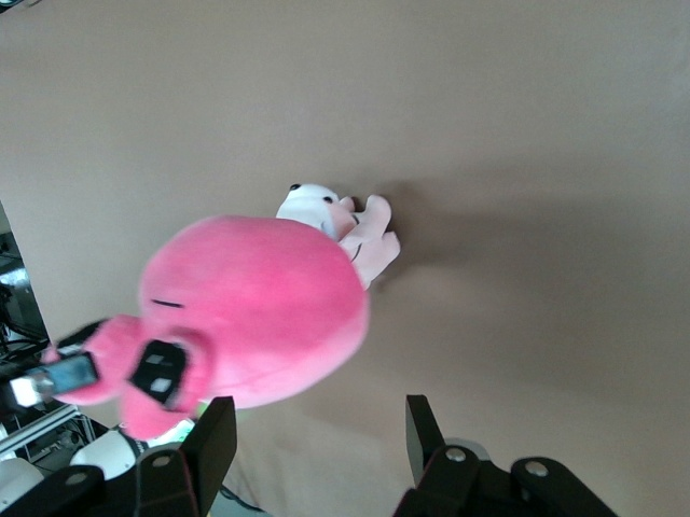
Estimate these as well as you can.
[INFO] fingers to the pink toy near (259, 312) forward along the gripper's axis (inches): 4.8
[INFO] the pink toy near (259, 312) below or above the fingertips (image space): above
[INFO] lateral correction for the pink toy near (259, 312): left
